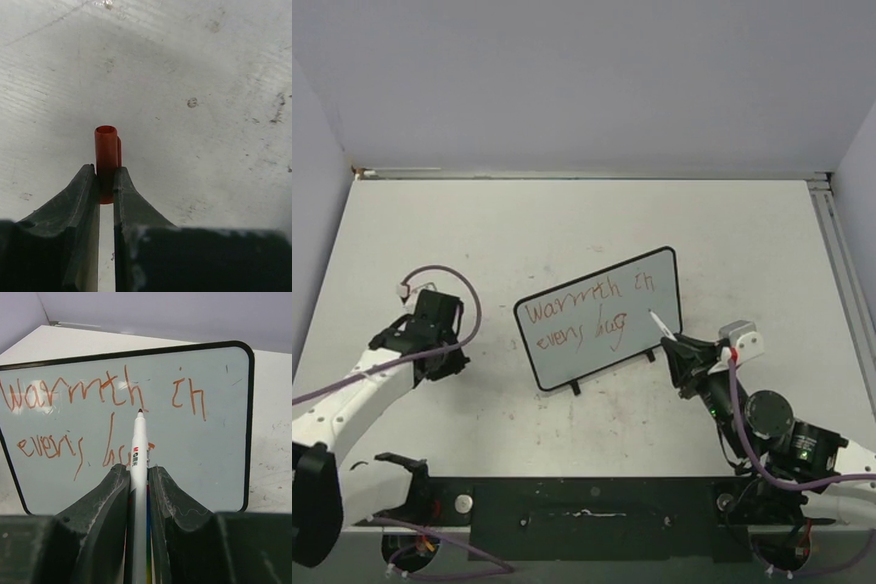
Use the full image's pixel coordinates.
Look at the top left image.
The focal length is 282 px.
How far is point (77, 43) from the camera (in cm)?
15.9
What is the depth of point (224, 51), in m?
0.168
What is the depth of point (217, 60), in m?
0.170
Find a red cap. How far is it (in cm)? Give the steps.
Location: (105, 150)
Endpoints: (96, 165), (122, 163)
Apparent size = √((122 − 96)² + (165 − 163)²) = 26 px
Real size ≈ 1.3 cm
Depth = focal length × real size ÷ apparent size = 282 × 1.3 ÷ 26 = 14.1 cm
